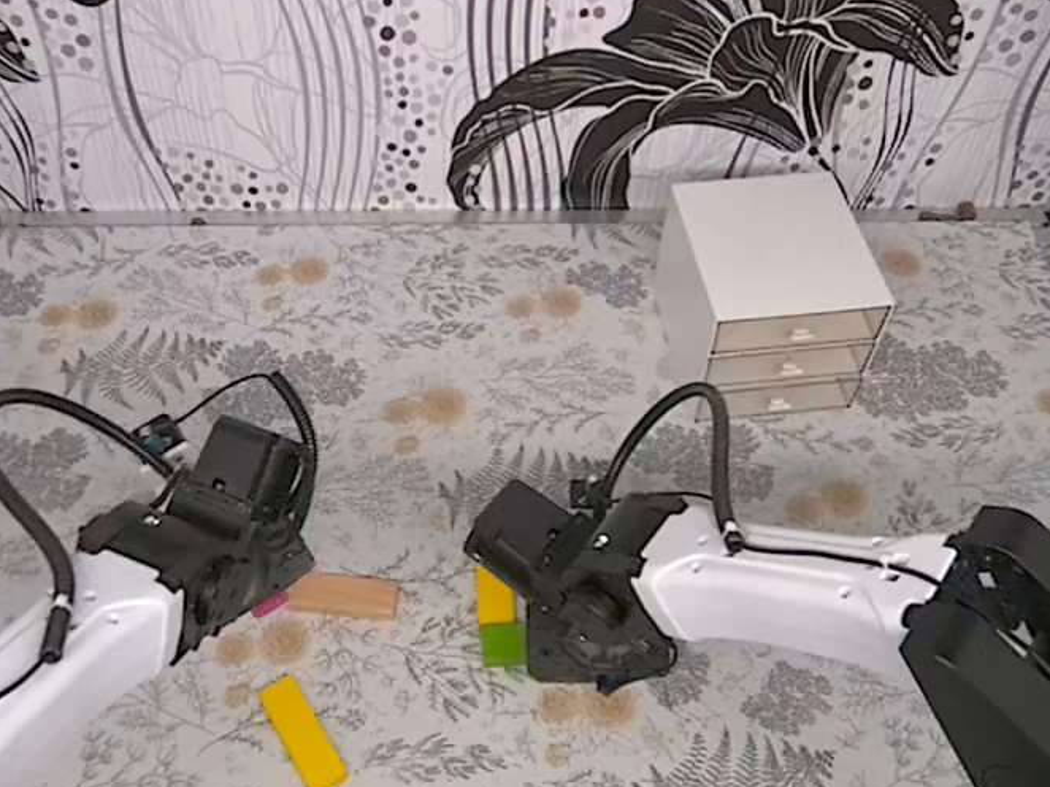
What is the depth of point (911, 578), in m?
0.53
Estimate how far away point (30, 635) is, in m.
0.53
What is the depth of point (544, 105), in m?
1.18
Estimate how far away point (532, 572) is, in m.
0.73
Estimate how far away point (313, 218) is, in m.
1.28
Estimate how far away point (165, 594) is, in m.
0.59
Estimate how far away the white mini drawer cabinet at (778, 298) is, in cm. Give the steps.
Actual span ~ 21.5 cm
Edges: (773, 180), (783, 416)
Span in pixels = sqrt((783 - 773)**2 + (416 - 180)**2) = 236 px
Focal length ~ 1160 px
Distance = focal length * actual span / span in pixels = 1160 * 21.5 / 236 = 105.7 cm
